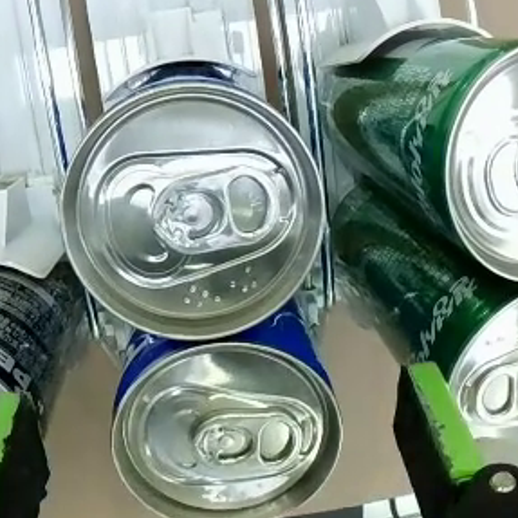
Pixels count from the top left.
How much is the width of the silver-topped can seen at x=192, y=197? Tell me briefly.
The real width of the silver-topped can seen at x=192, y=197 is roughly 0.050 metres.
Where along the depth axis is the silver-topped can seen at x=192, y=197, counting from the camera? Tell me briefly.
Looking through the camera, the silver-topped can seen at x=192, y=197 is about 0.123 metres away.
